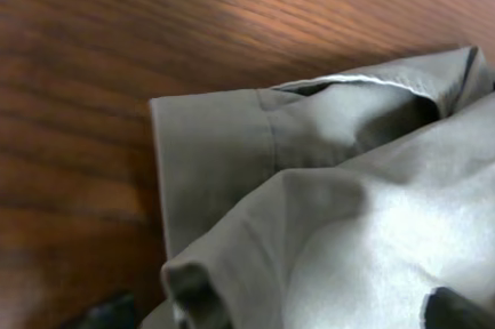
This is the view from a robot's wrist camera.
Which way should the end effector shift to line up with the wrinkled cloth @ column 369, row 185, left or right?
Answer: right
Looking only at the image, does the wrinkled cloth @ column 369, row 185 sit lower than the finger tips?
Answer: no
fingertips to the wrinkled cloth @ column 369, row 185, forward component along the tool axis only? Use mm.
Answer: 77 mm
